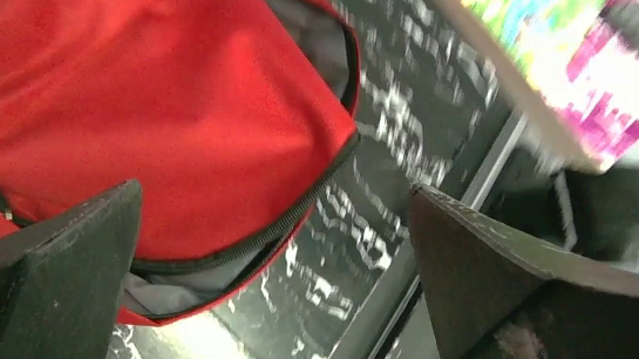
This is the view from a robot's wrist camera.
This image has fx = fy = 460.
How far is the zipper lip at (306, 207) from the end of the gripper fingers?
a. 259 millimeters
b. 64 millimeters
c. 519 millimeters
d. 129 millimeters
d
